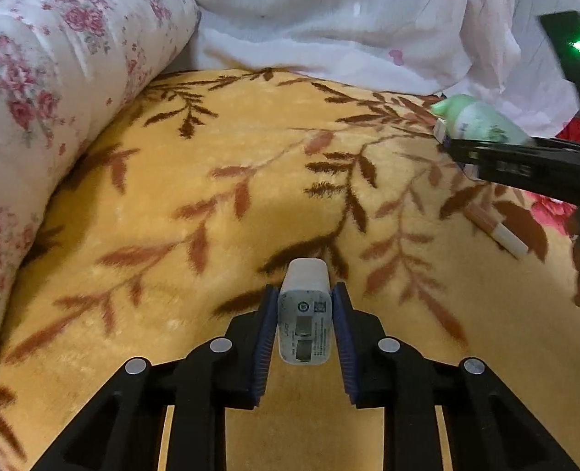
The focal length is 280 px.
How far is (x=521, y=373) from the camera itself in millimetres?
122

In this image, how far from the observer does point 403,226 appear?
0.238 metres

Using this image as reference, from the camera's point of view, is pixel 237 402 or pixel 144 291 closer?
pixel 237 402

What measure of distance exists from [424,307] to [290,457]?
133 millimetres

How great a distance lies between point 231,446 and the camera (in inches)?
4.22

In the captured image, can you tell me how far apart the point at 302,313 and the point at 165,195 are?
0.187 m

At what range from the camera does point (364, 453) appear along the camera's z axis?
0.106 m

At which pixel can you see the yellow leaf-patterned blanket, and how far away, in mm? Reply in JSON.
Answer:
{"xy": [213, 184], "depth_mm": 249}

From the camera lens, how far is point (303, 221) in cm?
22.9

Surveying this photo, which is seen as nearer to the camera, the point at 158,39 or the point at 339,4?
the point at 158,39

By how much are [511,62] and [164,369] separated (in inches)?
23.93

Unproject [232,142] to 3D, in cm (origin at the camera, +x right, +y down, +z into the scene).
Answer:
(-6.5, -10.3, 29.9)

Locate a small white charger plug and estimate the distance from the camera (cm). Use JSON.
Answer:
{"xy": [304, 317], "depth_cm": 11.0}

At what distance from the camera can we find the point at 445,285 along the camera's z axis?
7.83 inches

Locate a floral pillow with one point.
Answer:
(29, 111)

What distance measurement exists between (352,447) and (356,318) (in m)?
0.081

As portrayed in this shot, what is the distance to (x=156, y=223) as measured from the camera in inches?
8.64

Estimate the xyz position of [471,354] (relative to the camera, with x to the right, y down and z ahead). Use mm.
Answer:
(114, 77, 140)

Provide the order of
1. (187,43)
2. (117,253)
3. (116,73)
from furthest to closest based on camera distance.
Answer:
(187,43) → (116,73) → (117,253)

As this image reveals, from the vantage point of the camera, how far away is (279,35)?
43.2cm
